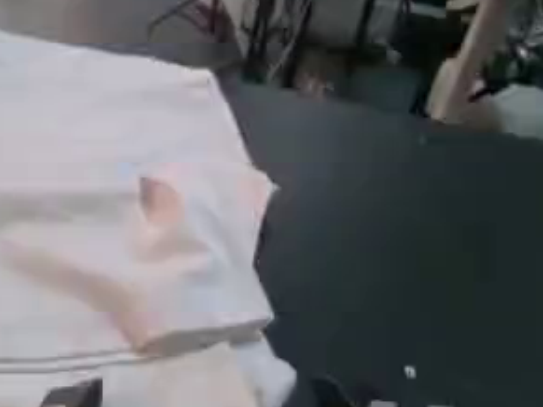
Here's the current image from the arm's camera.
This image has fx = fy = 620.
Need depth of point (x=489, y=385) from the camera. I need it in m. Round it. 0.29 m
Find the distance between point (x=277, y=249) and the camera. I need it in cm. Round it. 34 cm
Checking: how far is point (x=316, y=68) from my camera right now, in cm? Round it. 328 cm
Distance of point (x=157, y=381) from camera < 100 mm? no
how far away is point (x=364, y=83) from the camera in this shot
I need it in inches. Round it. 127 in
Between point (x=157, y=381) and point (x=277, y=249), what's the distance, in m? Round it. 0.13 m
